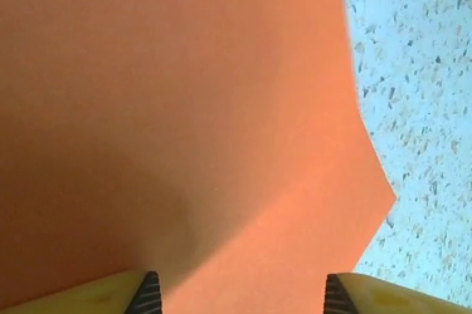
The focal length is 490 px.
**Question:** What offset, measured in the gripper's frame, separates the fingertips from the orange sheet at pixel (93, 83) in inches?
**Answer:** 1.0in to the left, 1.6in up and 0.2in forward in the hand's frame.

